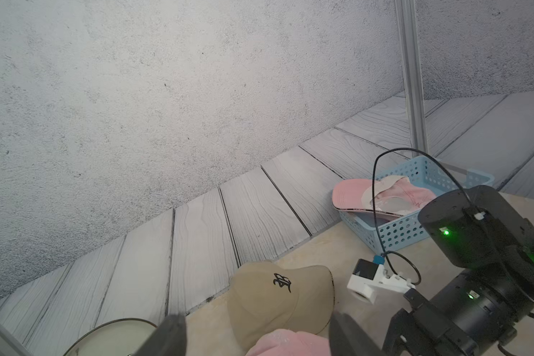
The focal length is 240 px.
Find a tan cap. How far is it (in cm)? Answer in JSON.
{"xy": [276, 298], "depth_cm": 47.3}
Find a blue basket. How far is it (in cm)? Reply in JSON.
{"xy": [403, 232], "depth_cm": 51.5}
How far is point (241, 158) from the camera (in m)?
0.62
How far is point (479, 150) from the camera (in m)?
0.61
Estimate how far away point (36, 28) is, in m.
0.44
